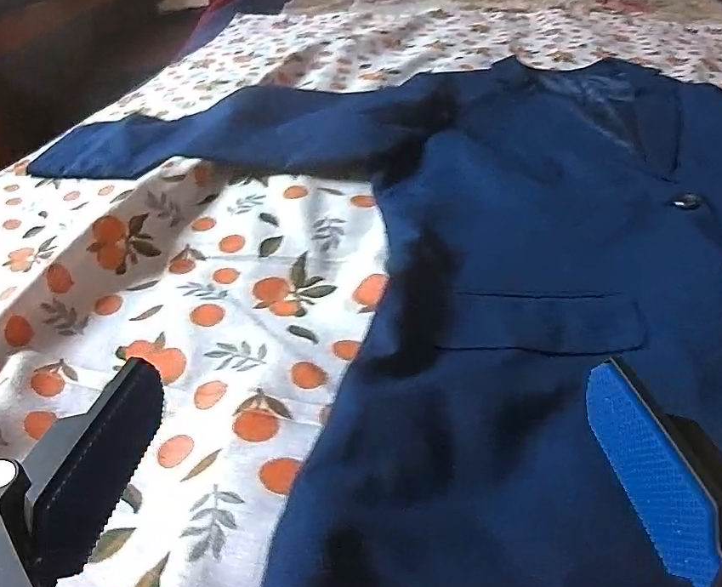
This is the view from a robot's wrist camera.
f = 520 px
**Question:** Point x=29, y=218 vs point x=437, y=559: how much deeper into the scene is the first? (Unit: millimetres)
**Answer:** 259 mm

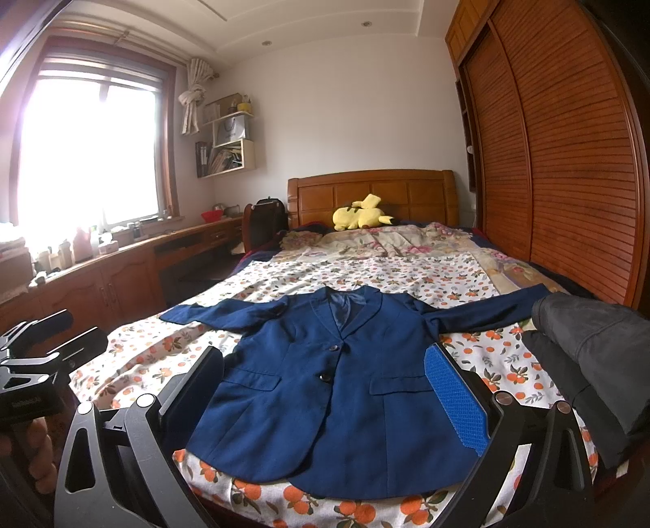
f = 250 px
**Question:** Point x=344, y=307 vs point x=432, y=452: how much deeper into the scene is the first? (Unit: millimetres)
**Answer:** 513 mm

